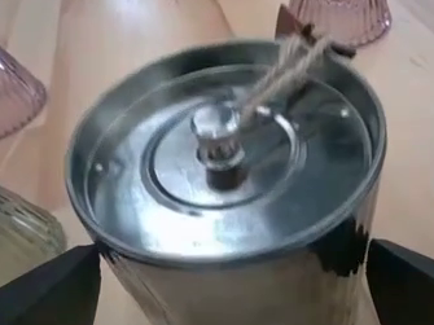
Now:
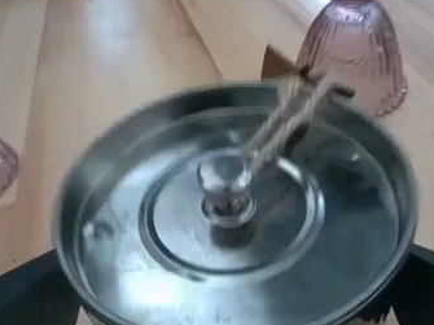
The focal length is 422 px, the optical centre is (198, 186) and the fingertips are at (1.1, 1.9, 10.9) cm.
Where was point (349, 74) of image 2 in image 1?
[337, 11]
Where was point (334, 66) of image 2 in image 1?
[325, 5]
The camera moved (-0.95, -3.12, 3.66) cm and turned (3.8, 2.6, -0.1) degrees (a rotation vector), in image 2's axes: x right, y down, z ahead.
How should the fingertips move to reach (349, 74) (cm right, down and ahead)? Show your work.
In image 1: (337, 11)
Lens distortion: small
Without the rotation = (337, 11) rotated by (-3.8, -2.6, 0.1) degrees = (313, 45)
Shift in x = 313 − 349 = -36 px
Pixels from centre = 313 − 198 = 115 px
Depth = (focal length × move right − pixels from centre × move ahead) ÷ shift = (422 × (-0.95) − 115 × 3.66) ÷ (-36) = (-400.9 − 420.9) ÷ (-36) = -821.8 ÷ (-36) = 22.8 cm
Right of the camera = (x − centre x) × depth ÷ focal length = (349 − 198) × 22.8 ÷ 422 = 8.2 cm
Down from the camera = (y − centre y) × depth ÷ focal length = (74 − 186) × 22.8 ÷ 422 = -6.1 cm
From the fingertips = (right, down, depth) − fingertips = (8.2, -6.1, 22.8) − (1.1, 1.9, 10.9) = (7.1, -8.0, 11.9) cm
Would the fingertips close on that exact spot? no
